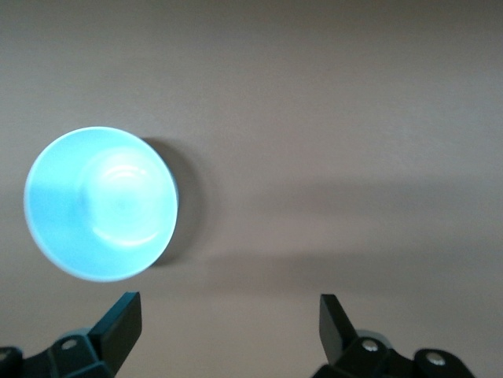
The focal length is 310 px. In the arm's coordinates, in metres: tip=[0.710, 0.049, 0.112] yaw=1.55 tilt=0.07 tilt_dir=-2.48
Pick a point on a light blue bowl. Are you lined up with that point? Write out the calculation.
Light blue bowl: at (102, 194)
Spot straight below the gripper: (246, 247)
Offset right in the picture ~ -0.129 m
Offset up in the picture ~ 0.050 m
Picture right, in the arm's axes = (cos(yaw), sin(yaw)) = (cos(1.55), sin(1.55)) = (0.021, 1.000)
Picture up, in the arm's axes = (-sin(yaw), cos(yaw)) = (-1.000, 0.021)
Move = offset right * picture right + offset up * picture up = -0.129 * (0.021, 1.000) + 0.050 * (-1.000, 0.021) = (-0.053, -0.128) m
Target = tip + move = (0.710, 0.049) + (-0.053, -0.128) = (0.657, -0.079) m
Distance to move = sqrt((-0.053)**2 + (-0.128)**2) = 0.139 m
Lined up (within 0.02 m)? 0.139 >= 0.02, so no
